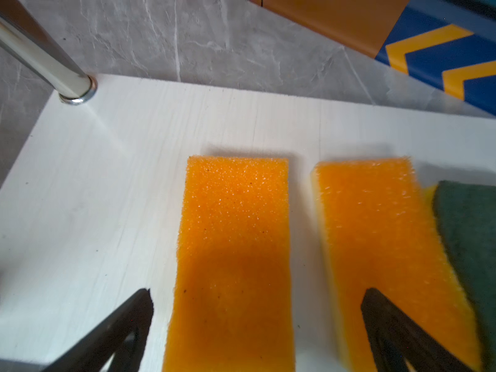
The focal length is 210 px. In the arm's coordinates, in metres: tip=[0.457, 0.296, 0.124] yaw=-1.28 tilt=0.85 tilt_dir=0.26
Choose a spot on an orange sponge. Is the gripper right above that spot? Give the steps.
Orange sponge: pixel (230, 331)
Going straight down, the gripper lands at: (260, 296)
Error right in the picture ~ -0.016 m
Error up in the picture ~ -0.016 m
Picture right, in the arm's axes = (cos(yaw), sin(yaw)) = (cos(-1.28), sin(-1.28)) = (0.287, -0.958)
Picture up, in the arm's axes = (-sin(yaw), cos(yaw)) = (0.958, 0.287)
Move = error right * picture right + error up * picture up = -0.016 * (0.287, -0.958) + (-0.016) * (0.958, 0.287) = (-0.020, 0.011) m
Target = tip + move = (0.457, 0.296) + (-0.020, 0.011) = (0.437, 0.307) m
Distance to move = sqrt((-0.020)**2 + 0.011**2) = 0.023 m
Lined up (within 0.02 m)? 0.023 >= 0.02, so no
